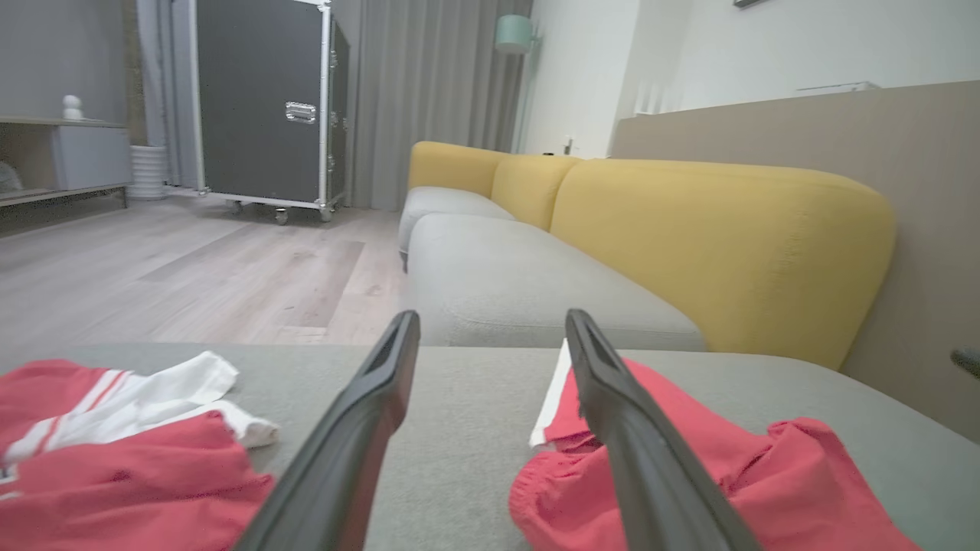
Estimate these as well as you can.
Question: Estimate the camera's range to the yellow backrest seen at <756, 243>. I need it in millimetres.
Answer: 720

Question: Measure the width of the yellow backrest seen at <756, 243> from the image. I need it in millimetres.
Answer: 409

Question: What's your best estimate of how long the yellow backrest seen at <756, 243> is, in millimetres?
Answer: 1102

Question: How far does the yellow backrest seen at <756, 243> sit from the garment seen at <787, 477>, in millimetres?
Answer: 622

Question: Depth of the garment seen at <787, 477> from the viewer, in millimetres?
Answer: 237

